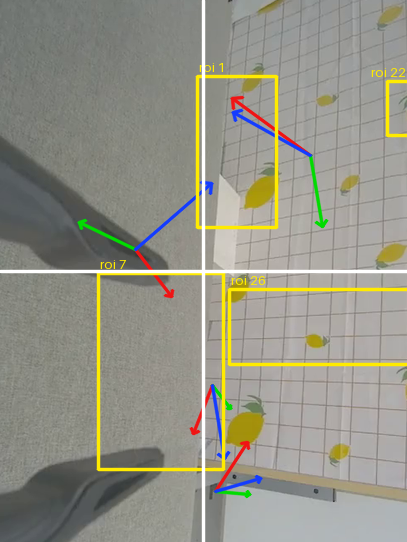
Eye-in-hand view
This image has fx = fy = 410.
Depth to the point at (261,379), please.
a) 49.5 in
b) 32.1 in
b)
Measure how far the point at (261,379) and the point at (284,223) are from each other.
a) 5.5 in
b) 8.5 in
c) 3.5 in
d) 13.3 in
d)
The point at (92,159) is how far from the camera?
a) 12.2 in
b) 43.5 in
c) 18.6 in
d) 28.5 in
a)
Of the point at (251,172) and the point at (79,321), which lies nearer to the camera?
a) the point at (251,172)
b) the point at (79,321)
b)
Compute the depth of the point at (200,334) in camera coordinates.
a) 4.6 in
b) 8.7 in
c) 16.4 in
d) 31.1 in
c)
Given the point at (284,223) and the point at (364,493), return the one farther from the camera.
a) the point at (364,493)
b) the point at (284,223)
b)
